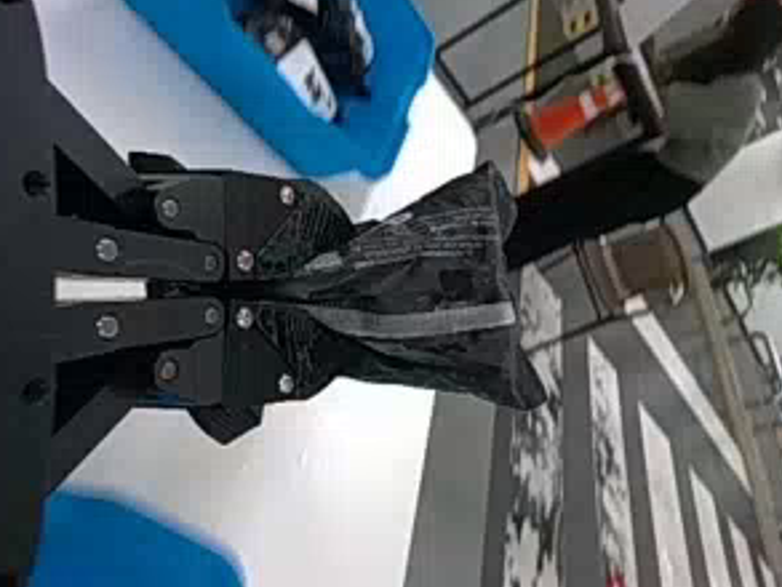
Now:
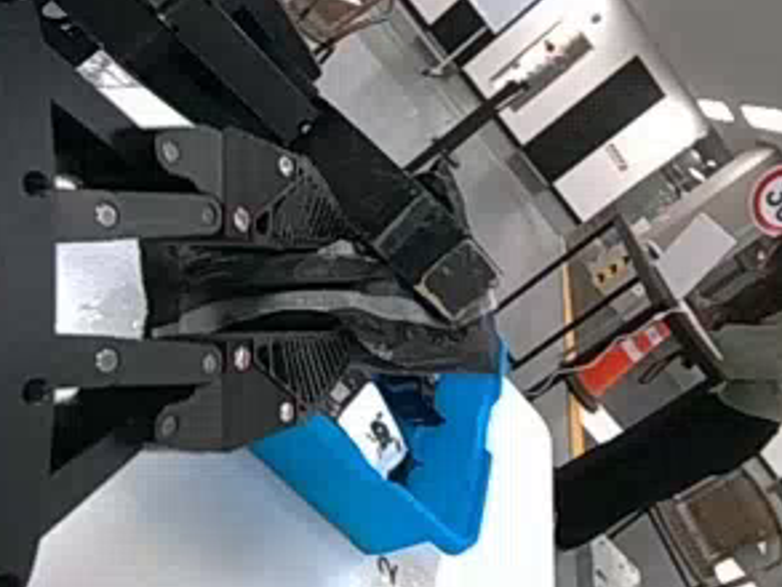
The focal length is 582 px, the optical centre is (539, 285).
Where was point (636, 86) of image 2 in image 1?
out of view
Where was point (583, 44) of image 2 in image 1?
out of view
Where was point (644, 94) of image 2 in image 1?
out of view
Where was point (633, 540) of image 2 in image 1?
[560, 274]
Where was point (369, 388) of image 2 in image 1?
[304, 45]
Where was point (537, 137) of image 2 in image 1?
out of view
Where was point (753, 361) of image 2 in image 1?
[693, 121]
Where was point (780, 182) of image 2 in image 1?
out of view
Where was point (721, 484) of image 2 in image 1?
[646, 236]
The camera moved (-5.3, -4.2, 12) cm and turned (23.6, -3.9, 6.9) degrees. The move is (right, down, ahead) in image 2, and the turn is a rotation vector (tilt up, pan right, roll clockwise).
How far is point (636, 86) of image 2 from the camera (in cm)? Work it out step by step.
Same point in image 1: out of view, so can't triangulate
Estimated depth ~ 635.3 cm
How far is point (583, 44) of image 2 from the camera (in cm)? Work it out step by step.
Same point in image 1: out of view, so can't triangulate
Estimated depth ~ 626.2 cm
